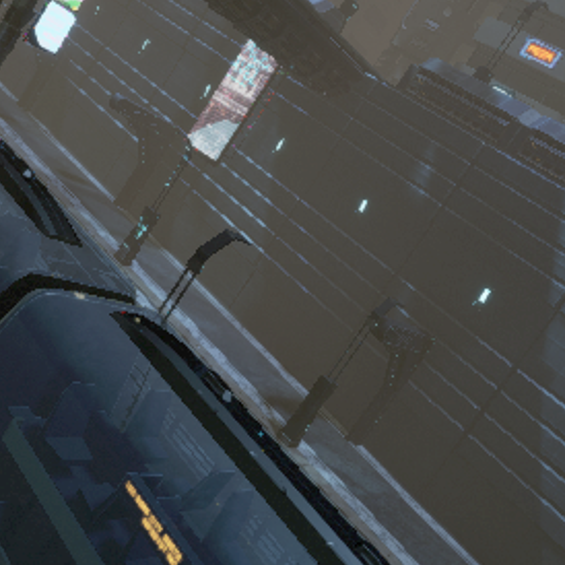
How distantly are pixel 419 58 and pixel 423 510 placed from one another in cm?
2829

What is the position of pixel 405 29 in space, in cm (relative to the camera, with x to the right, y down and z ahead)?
(796, -1590, 4107)

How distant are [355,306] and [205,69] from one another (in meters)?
15.9

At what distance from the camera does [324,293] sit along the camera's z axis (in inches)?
1060

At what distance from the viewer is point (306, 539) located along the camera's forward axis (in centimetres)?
644

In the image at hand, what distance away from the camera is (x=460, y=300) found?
23.5 meters

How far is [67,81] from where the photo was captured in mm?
40947

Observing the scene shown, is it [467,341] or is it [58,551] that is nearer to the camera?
[58,551]

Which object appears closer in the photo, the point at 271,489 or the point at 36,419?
the point at 271,489

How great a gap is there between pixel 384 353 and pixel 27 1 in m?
15.8

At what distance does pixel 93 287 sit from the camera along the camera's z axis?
980 cm

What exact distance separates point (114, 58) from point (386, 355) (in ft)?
80.0

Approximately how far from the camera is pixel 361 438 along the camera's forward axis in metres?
24.2

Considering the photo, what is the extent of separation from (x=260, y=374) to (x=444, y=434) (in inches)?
284

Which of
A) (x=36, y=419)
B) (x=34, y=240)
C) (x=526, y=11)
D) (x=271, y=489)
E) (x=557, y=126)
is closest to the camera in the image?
(x=271, y=489)

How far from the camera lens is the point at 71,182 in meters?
33.9

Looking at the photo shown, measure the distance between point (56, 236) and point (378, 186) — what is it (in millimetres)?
18244

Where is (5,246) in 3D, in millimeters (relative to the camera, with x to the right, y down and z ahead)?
(-4672, -616, 12436)

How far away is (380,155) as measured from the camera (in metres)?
26.7

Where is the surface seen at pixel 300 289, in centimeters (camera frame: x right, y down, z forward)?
(93, 31, 2772)

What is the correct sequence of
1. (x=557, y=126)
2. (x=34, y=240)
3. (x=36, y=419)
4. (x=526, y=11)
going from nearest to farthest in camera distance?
(x=36, y=419), (x=34, y=240), (x=557, y=126), (x=526, y=11)

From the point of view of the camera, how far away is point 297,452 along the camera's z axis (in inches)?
821

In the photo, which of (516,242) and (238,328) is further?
(238,328)
